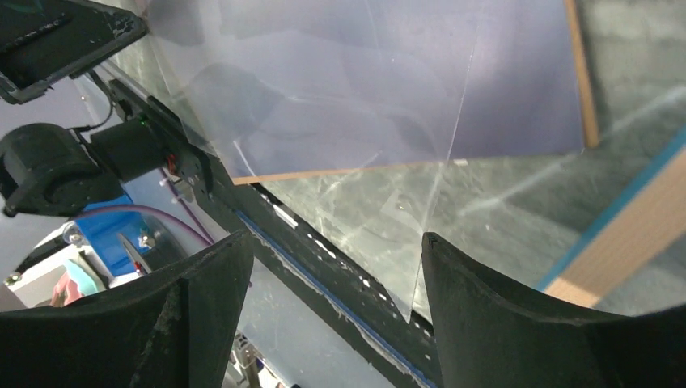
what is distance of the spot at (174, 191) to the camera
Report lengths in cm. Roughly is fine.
50 cm.
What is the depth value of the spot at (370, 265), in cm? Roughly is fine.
26 cm.
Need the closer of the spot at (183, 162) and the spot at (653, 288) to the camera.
The spot at (653, 288).
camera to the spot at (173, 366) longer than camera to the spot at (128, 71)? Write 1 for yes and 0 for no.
0
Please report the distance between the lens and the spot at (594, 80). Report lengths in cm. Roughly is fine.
11 cm.
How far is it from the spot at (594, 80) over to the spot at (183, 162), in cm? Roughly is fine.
40 cm.
